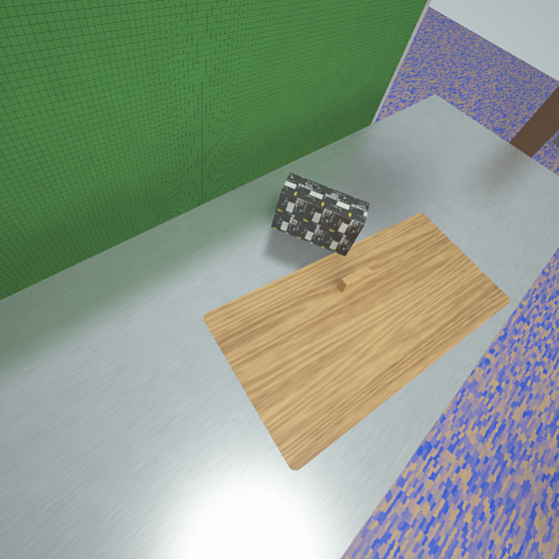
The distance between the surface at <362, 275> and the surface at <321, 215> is 14 centimetres.
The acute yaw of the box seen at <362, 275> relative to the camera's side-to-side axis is 35°.
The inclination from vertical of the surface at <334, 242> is 0°.
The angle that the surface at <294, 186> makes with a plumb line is 90°.
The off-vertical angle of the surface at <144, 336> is 90°.
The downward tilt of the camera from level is 56°.
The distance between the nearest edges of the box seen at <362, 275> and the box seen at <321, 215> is 5 centimetres.
